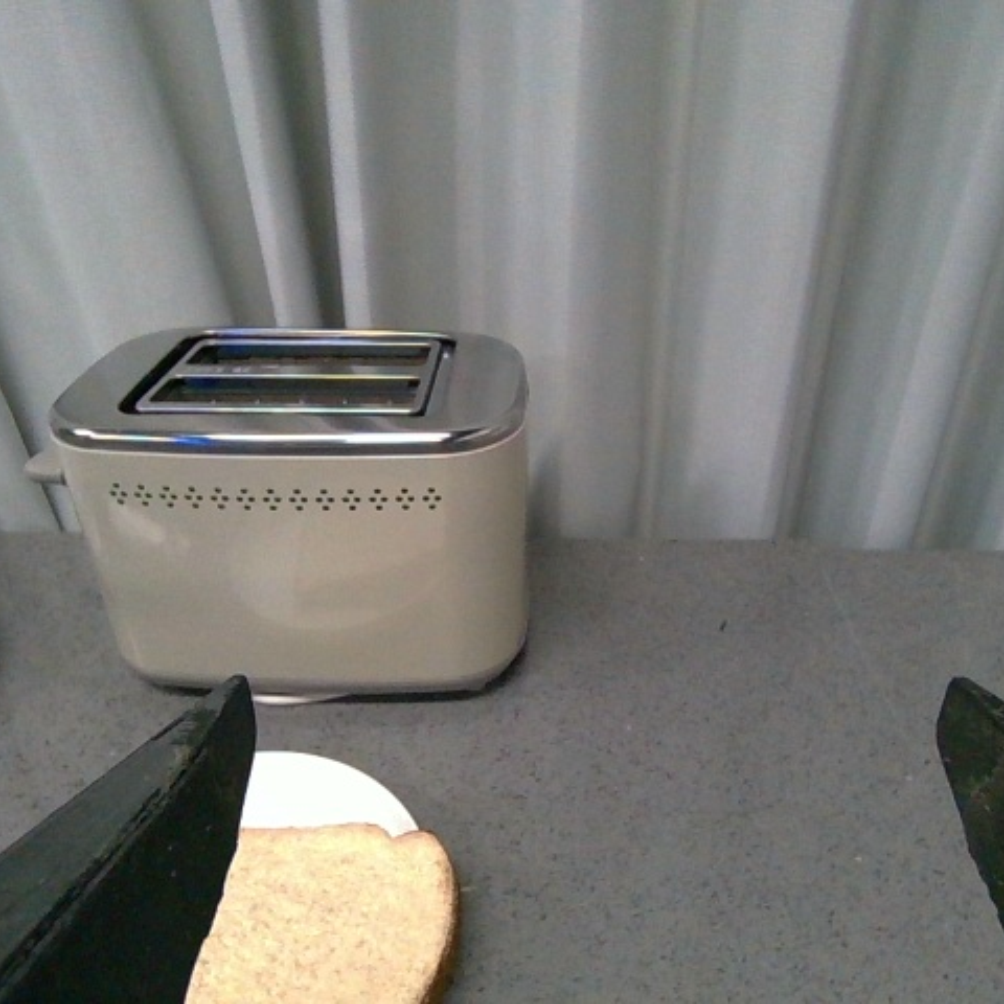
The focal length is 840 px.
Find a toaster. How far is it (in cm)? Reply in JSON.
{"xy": [298, 500], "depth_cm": 42.0}
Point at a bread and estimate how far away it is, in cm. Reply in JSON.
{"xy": [331, 910], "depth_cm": 36.1}
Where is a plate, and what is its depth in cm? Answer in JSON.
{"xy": [298, 789], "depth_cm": 43.5}
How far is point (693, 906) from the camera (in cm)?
38.7
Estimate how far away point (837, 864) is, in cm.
40.5
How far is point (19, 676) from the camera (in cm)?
52.8
